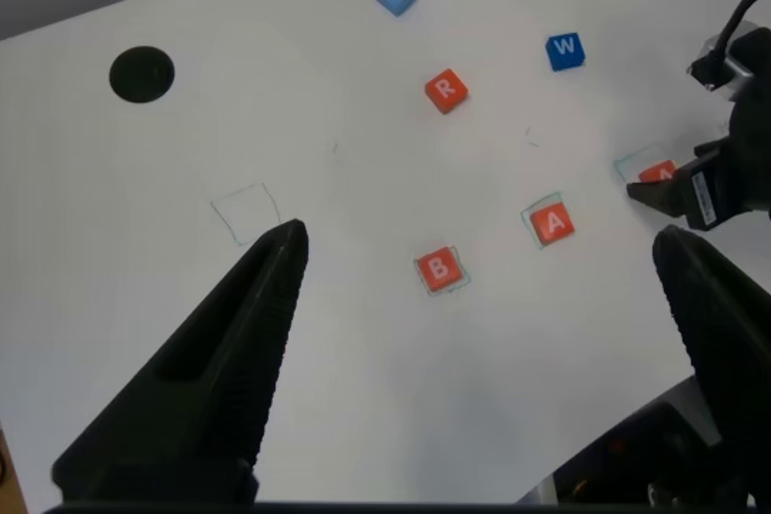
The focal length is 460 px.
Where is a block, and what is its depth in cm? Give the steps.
Location: (447, 92)
Edges: (435, 78), (457, 104)
Apparent span = sqrt((457 - 435)^2 + (104 - 78)^2) = 34 px
Real span ≈ 3.2 cm
Depth = focal length * real span / apparent span = 460 * 3.2 / 34 = 43.3 cm
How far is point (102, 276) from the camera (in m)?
0.397
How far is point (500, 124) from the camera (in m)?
0.448
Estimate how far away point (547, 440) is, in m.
0.398
